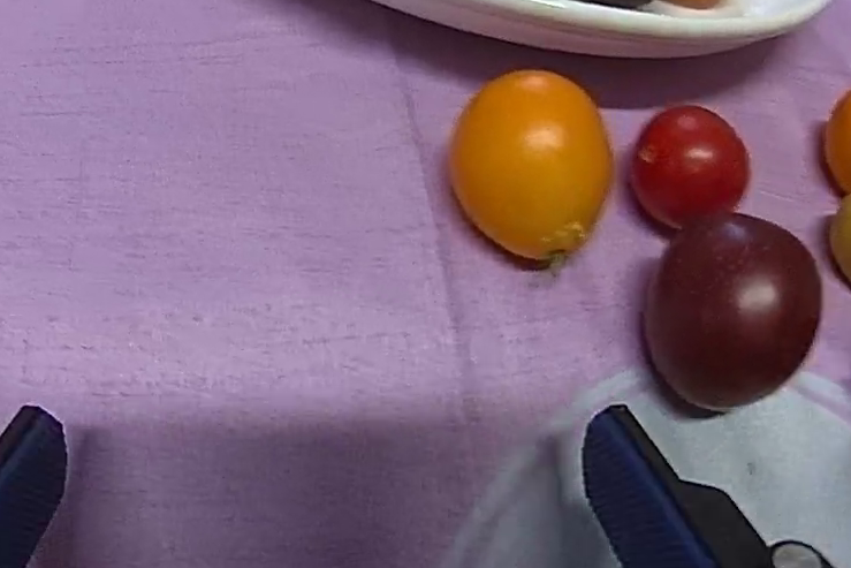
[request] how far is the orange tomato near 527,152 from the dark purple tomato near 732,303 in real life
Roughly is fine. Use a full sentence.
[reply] The actual distance between the dark purple tomato near 732,303 and the orange tomato near 527,152 is close to 50 mm.
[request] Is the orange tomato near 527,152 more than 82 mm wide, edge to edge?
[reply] No.
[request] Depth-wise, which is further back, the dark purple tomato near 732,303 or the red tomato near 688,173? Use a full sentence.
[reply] Of the dark purple tomato near 732,303 and the red tomato near 688,173, the more distant from the viewpoint is the red tomato.
